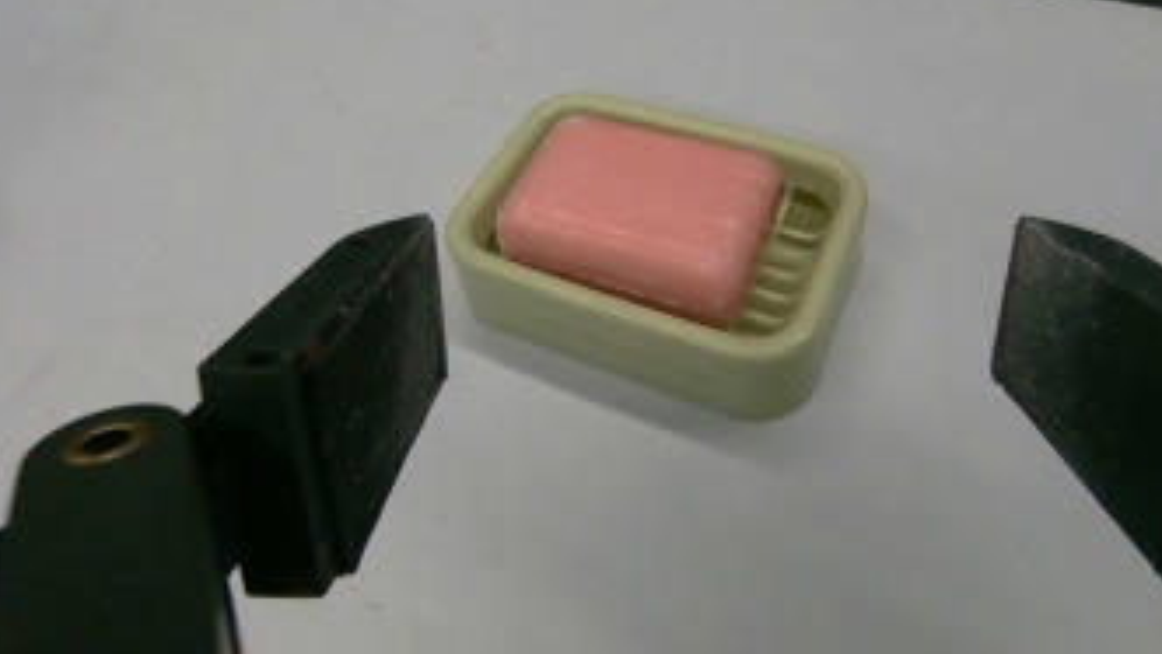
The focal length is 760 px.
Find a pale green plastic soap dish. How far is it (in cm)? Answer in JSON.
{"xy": [743, 368], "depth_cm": 20.7}
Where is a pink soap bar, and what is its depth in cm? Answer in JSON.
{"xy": [638, 208], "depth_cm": 22.3}
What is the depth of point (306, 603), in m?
0.203
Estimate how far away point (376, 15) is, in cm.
37.9
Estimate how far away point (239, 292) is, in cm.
27.3
